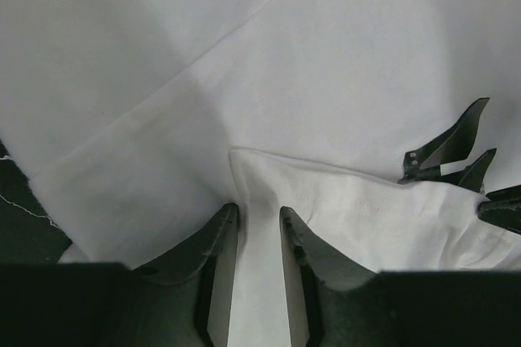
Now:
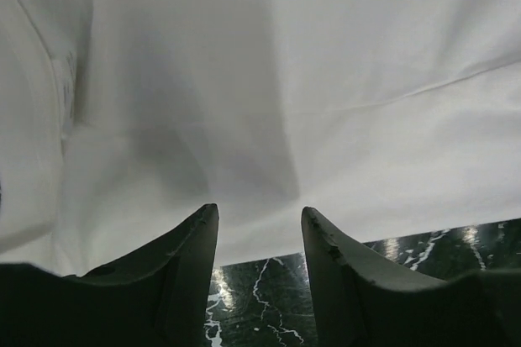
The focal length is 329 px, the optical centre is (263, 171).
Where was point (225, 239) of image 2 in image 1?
out of view
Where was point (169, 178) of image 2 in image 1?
out of view
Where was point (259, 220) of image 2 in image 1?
out of view
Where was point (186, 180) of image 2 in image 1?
out of view
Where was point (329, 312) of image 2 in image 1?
on the gripper
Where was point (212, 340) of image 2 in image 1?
out of view
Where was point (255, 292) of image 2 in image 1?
out of view
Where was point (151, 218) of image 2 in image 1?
out of view
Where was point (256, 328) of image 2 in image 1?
out of view
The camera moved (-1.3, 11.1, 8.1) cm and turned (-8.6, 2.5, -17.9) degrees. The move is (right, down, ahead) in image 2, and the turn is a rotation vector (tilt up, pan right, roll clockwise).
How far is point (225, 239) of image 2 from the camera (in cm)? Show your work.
In image 1: out of view, so can't triangulate
Depth: about 18.2 cm
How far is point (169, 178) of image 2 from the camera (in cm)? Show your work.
In image 1: out of view, so can't triangulate
Depth: about 15.5 cm
